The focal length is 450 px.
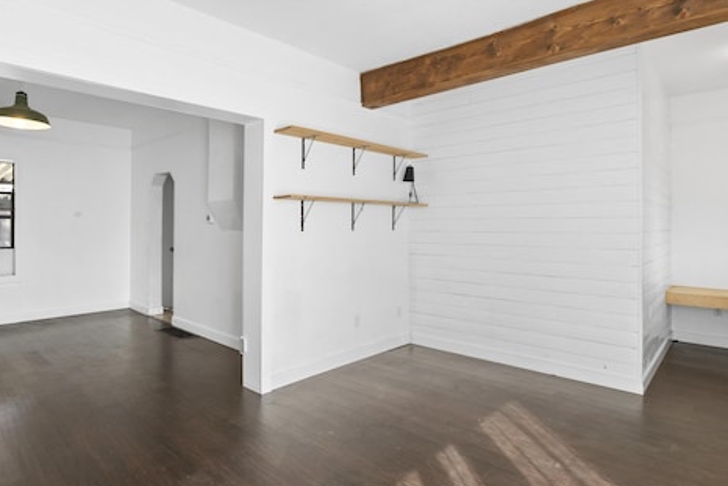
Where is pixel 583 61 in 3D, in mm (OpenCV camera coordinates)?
(1999, -1660, 4105)

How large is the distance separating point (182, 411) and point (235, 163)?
242 centimetres

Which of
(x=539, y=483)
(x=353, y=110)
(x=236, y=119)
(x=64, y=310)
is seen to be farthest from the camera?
(x=64, y=310)

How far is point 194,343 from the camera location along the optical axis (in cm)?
555

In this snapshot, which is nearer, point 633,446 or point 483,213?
point 633,446

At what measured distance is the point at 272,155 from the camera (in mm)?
3920

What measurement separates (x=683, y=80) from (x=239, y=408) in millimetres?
5485

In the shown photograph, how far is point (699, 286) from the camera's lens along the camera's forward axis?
17.9ft

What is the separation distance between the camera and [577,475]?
266cm

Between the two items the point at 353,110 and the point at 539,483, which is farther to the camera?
the point at 353,110

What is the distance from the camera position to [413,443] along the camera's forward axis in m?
3.04

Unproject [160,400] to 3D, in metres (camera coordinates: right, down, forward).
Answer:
(-1.69, 1.30, 3.72)

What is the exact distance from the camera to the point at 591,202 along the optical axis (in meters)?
4.14

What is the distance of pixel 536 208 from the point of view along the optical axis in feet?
14.7

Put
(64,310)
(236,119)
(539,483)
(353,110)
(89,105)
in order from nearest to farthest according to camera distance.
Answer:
(539,483) < (236,119) < (353,110) < (89,105) < (64,310)

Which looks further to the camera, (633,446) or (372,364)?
(372,364)

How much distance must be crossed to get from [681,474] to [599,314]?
63.6 inches

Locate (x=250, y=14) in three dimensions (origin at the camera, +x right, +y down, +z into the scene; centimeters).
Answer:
(-86, -173, 333)

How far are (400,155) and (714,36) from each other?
2.86 meters

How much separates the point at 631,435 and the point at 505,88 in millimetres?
3273

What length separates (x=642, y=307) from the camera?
3942mm

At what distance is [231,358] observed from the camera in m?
4.95

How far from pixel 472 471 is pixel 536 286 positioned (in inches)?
89.3
